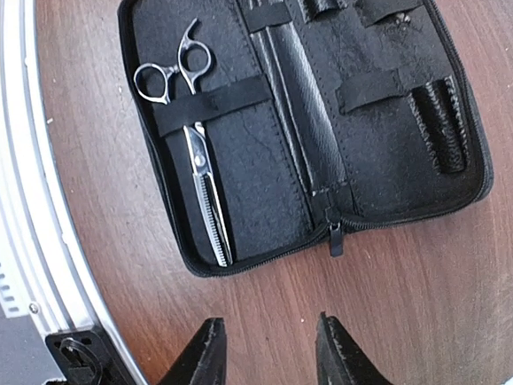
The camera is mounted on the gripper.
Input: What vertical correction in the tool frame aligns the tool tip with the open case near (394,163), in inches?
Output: up: 0.8 inches
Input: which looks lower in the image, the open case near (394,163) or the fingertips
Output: the fingertips
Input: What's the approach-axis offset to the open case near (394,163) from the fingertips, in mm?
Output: approximately 98 millimeters
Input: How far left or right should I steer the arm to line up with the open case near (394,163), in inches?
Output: right: 3.0 inches
